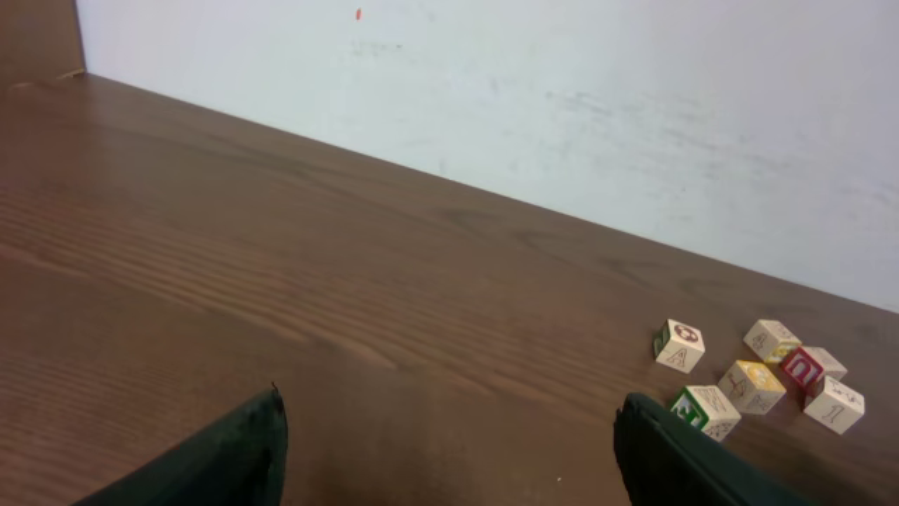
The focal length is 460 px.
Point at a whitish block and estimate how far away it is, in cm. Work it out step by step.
Location: (835, 402)
Edge pixels: (824, 423), (846, 387)
Span in pixels = sqrt((846 - 824)**2 + (423 - 387)**2) = 42 px
Real span ~ 3.5 cm
Depth = focal length * real span / span in pixels = 460 * 3.5 / 42 = 38.3 cm
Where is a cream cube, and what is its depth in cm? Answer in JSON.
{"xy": [753, 391], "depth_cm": 35.8}
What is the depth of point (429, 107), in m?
0.565
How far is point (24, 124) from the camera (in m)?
0.457
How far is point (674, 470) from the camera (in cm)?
7.3
